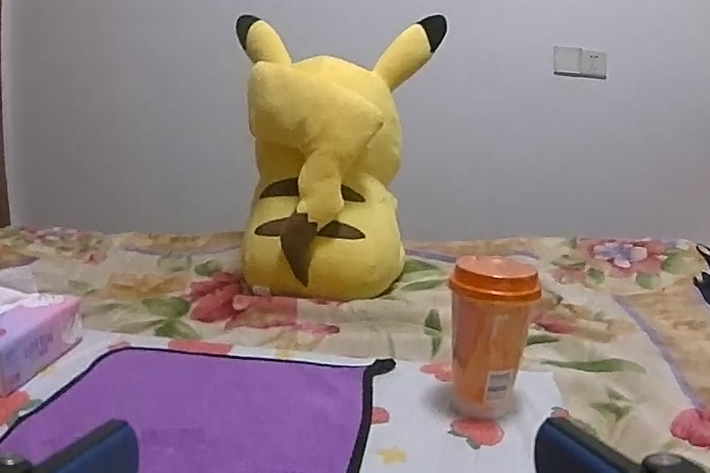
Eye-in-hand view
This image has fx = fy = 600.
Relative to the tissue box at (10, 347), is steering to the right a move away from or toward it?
Away from.

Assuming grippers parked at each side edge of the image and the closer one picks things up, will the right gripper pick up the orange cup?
Yes.

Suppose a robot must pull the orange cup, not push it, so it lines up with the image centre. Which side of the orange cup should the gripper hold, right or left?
Left.

